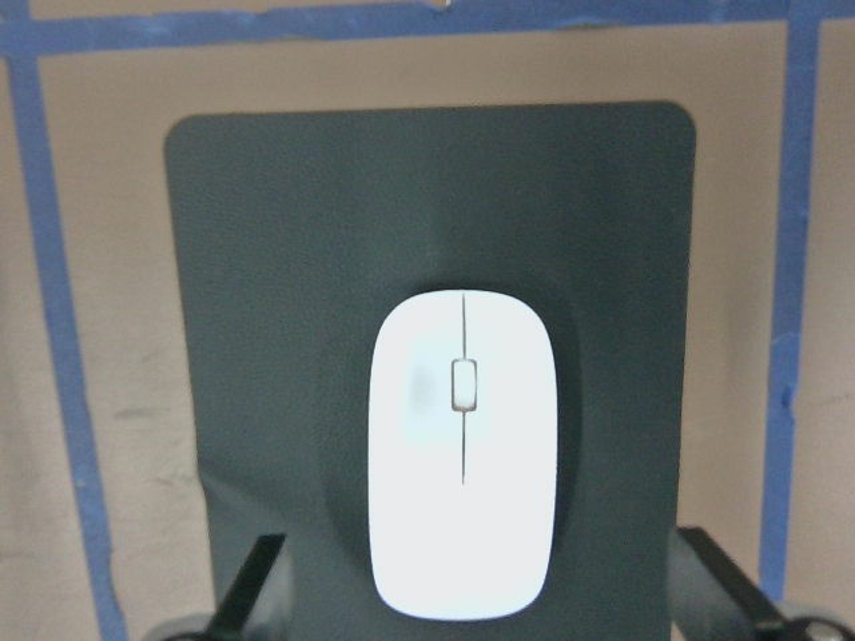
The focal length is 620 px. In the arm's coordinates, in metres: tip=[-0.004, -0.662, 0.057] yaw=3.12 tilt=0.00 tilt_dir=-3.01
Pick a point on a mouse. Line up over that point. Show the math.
Mouse: at (461, 387)
Where the gripper would land: (468, 496)
Gap right in the picture ~ -0.002 m
Gap up in the picture ~ 0.035 m
Picture right, in the arm's axes = (cos(yaw), sin(yaw)) = (cos(3.12), sin(3.12)) = (-1.000, 0.022)
Picture up, in the arm's axes = (-sin(yaw), cos(yaw)) = (-0.022, -1.000)
Move = gap right * picture right + gap up * picture up = -0.002 * (-1.000, 0.022) + 0.035 * (-0.022, -1.000) = (0.001, -0.035) m
New position = tip + move = (-0.004, -0.662) + (0.001, -0.035) = (-0.003, -0.697) m
Distance to move = sqrt(0.001**2 + (-0.035)**2) = 0.035 m
Lined up before moving (within 0.02 m)? 0.035 >= 0.02, so no
